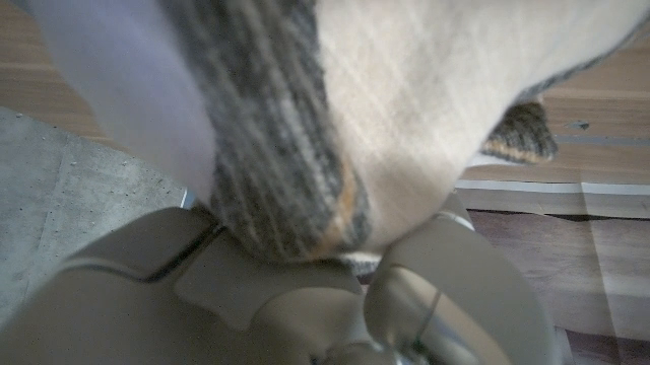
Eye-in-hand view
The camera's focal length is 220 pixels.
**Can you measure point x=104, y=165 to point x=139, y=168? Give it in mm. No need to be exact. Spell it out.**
seventy-four millimetres

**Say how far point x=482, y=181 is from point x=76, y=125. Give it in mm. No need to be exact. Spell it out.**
six hundred sixty-four millimetres

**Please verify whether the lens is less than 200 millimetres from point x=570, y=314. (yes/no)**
no

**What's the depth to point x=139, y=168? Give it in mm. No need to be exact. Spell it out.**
four hundred eighty-six millimetres

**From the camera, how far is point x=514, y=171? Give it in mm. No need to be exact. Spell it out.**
three hundred seventy millimetres

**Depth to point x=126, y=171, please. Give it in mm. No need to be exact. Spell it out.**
four hundred fifty-eight millimetres

